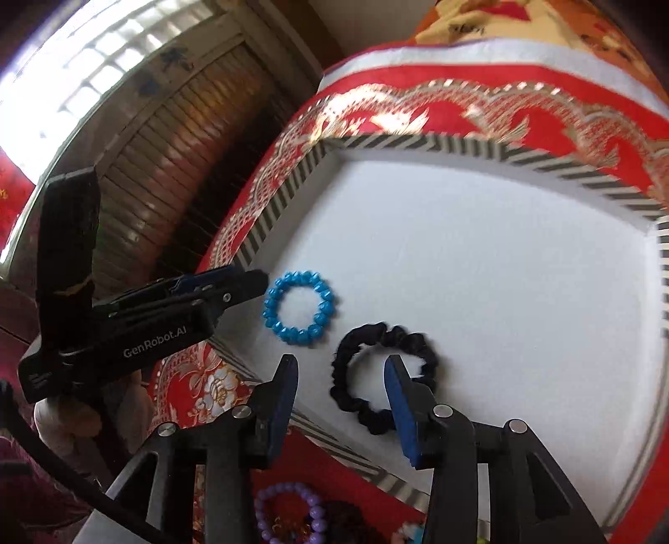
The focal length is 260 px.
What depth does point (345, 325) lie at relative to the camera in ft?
0.586

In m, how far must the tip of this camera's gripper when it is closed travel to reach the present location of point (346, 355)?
0.028

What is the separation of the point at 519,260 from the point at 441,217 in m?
0.067

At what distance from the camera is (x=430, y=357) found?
134 mm

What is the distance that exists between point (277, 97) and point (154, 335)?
595 millimetres

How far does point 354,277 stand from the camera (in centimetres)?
19.1

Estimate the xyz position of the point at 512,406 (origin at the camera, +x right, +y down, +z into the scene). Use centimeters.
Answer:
(9.8, 6.1, 11.0)

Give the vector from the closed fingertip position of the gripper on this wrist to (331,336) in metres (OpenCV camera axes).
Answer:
(-0.005, -0.009, 0.051)

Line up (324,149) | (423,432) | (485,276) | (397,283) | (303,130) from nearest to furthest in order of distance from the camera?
1. (423,432)
2. (485,276)
3. (397,283)
4. (324,149)
5. (303,130)

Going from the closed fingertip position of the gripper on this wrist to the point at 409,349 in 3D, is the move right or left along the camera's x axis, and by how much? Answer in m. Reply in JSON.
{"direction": "right", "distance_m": 0.042}

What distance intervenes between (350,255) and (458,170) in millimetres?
119

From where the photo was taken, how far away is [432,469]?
116 millimetres

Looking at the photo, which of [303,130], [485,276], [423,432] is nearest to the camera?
[423,432]

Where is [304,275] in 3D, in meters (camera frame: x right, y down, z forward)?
(-0.026, -0.017, 0.203)

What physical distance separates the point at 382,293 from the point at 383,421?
85 mm

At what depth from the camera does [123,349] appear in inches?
3.17

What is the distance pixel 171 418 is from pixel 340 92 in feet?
1.574

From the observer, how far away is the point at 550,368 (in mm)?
106

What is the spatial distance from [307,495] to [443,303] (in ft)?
0.498

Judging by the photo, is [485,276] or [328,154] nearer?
[485,276]

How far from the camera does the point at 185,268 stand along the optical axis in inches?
16.51

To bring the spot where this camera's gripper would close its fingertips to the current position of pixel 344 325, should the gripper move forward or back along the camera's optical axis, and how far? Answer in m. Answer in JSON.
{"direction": "forward", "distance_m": 0.050}

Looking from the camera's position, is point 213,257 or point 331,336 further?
point 213,257

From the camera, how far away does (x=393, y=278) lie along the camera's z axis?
0.176 meters

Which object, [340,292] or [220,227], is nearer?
[340,292]

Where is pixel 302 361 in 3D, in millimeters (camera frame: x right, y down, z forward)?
(-25, 47, 182)

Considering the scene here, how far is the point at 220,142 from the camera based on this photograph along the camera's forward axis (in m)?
0.396
